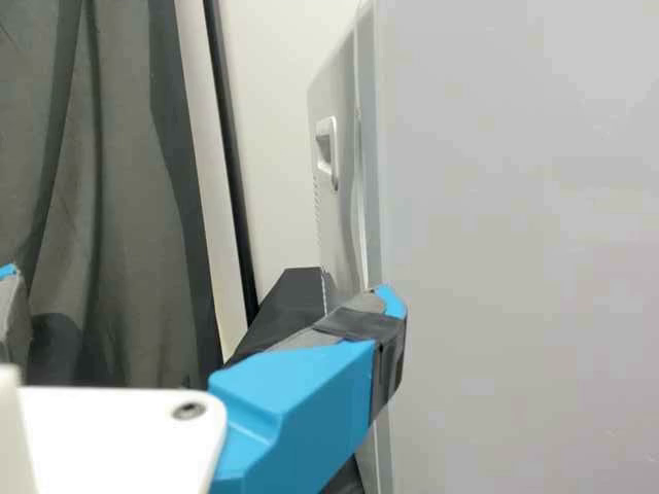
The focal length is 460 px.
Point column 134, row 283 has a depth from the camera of 28.6 in.
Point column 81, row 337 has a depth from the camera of 27.5 in.
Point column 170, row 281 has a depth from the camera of 29.0 in.
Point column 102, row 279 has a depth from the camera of 28.5 in.
